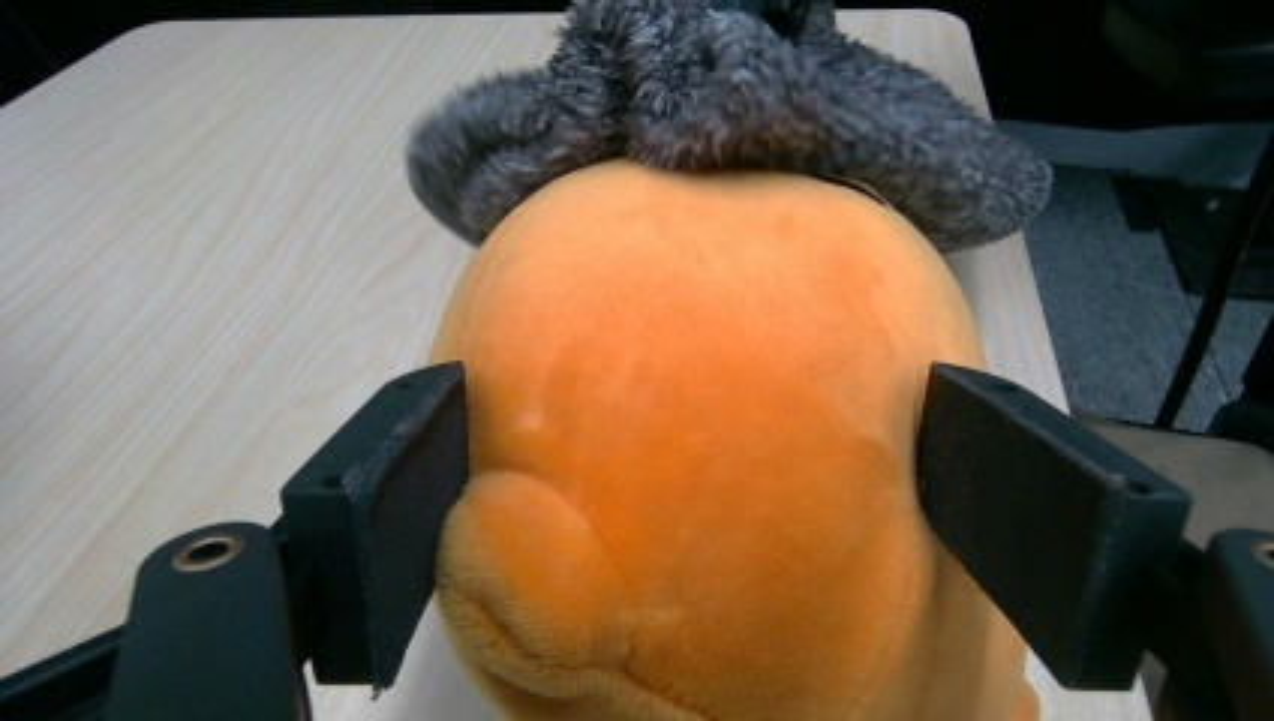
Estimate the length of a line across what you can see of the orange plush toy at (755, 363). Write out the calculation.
Actual size ≈ 8.4 cm
Endpoints: (469, 380), (976, 351)
Size in pixels = sqrt((976 - 469)^2 + (380 - 351)^2) = 508 px
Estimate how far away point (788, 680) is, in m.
0.081
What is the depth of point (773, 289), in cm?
9.4
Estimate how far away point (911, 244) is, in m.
0.111
